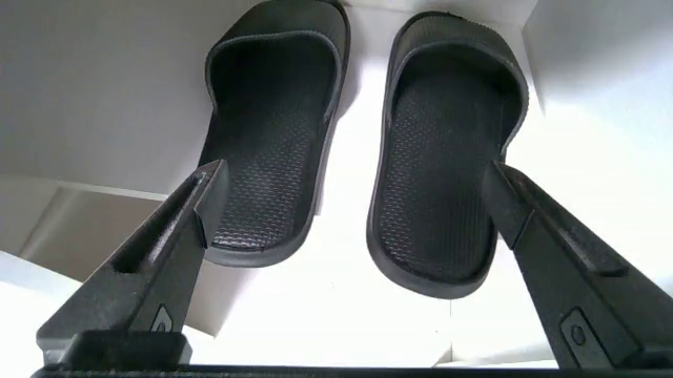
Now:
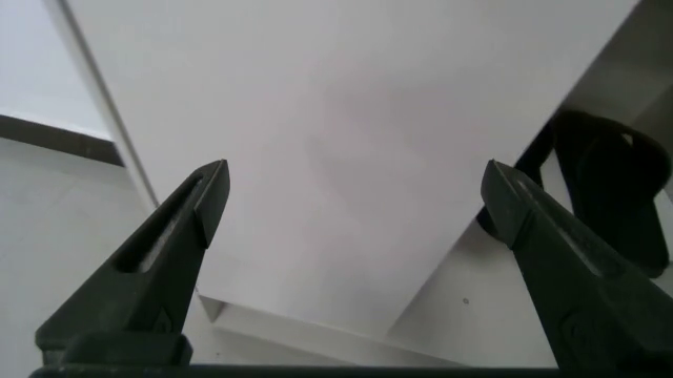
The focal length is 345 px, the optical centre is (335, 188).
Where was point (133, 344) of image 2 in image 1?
on the gripper
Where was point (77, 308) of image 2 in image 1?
on the gripper
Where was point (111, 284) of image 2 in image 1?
on the gripper
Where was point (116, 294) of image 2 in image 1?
on the gripper
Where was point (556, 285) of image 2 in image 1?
on the gripper
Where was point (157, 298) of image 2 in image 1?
on the gripper
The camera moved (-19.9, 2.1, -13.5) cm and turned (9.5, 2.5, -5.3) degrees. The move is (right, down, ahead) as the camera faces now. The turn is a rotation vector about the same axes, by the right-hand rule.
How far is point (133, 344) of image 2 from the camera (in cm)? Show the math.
Match in image 1: it moves with the camera, so can't triangulate
Estimated depth ≈ 5.8 cm
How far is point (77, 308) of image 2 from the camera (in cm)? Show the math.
Match in image 1: it moves with the camera, so can't triangulate
Estimated depth ≈ 6.6 cm
